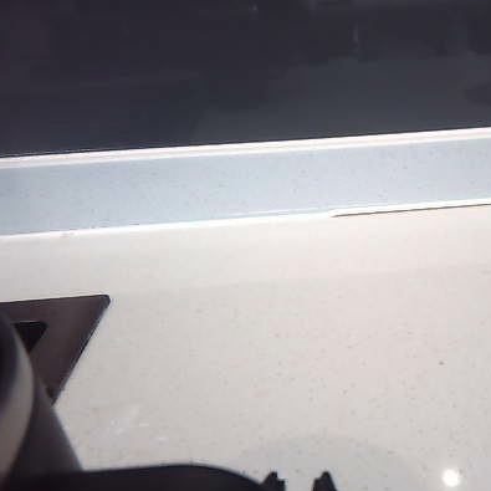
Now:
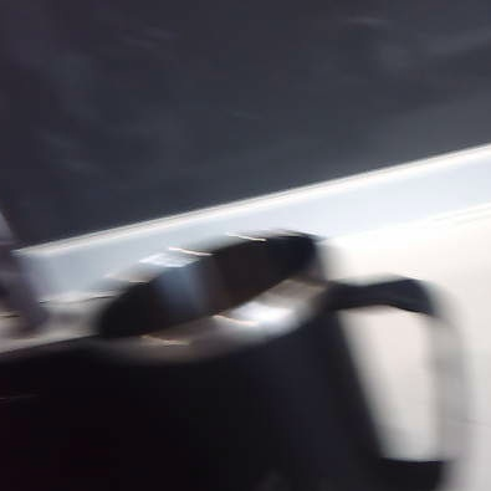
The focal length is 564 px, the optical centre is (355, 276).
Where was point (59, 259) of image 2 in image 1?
out of view
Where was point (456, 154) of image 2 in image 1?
[363, 138]
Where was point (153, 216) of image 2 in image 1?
out of view
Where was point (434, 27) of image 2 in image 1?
out of view
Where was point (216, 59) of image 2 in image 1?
out of view
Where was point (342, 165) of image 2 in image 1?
[217, 128]
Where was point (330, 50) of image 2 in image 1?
out of view
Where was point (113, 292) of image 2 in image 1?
out of view
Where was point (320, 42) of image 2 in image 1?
out of view
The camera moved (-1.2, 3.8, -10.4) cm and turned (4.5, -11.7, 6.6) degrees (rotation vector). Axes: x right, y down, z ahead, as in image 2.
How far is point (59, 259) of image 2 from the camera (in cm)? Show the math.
Same point in image 1: out of view, so can't triangulate
Depth ≈ 55.9 cm
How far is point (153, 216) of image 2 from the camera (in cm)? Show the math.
Same point in image 1: out of view, so can't triangulate
Depth ≈ 55.9 cm
